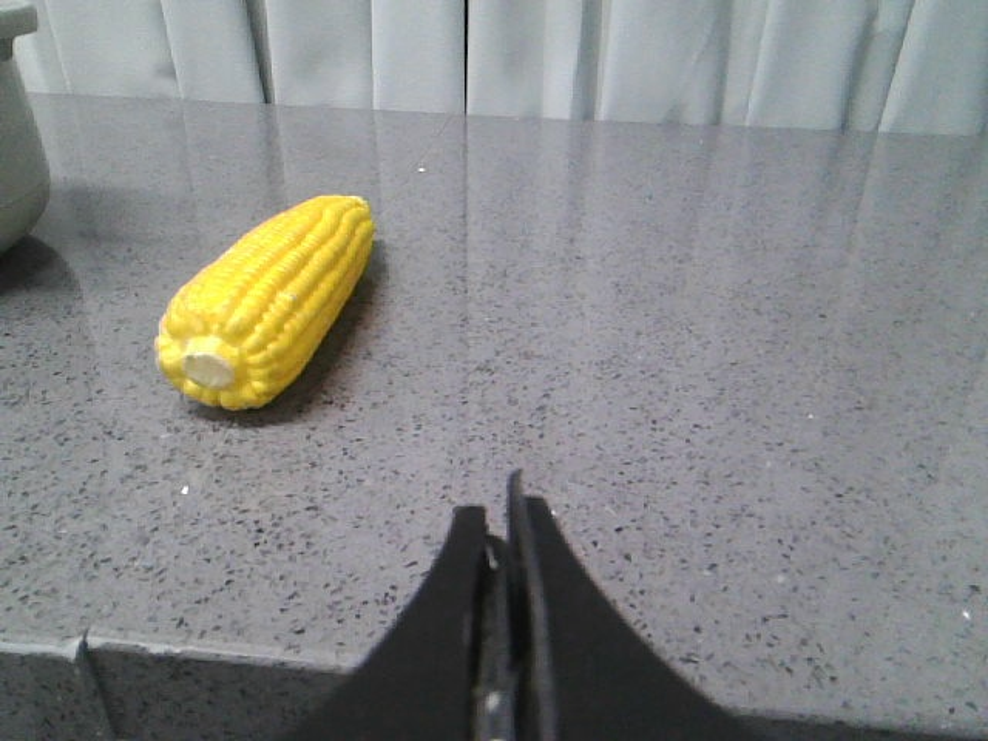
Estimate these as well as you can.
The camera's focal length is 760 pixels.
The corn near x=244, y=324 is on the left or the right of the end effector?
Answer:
left
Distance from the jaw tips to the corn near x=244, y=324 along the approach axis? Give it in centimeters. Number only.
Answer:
14.5
